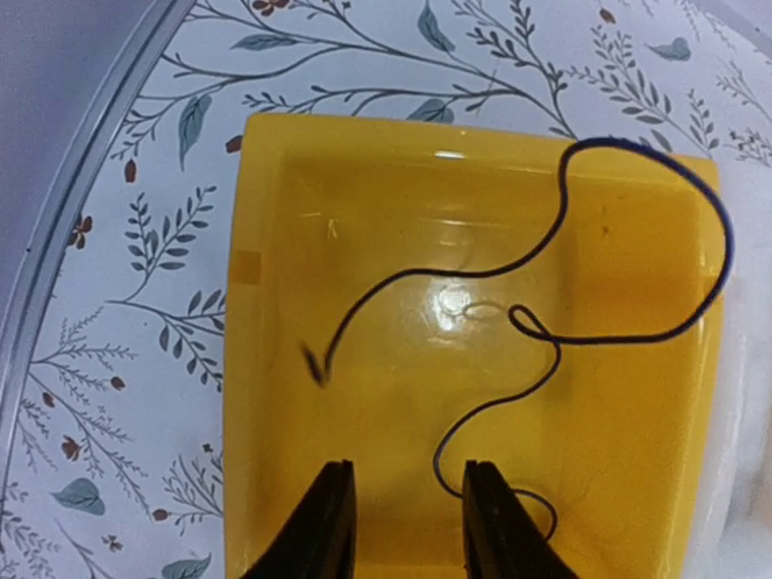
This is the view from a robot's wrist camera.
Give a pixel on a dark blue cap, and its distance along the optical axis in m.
This photo doesn't show any dark blue cap.
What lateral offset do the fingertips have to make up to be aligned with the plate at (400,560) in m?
I can't see the plate here.
Tell me the distance from the viewpoint to the yellow plastic open-topped bin at (256,266). Report lengths in m.
0.095 m
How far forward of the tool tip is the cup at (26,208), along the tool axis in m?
I don't see any cup in this image.
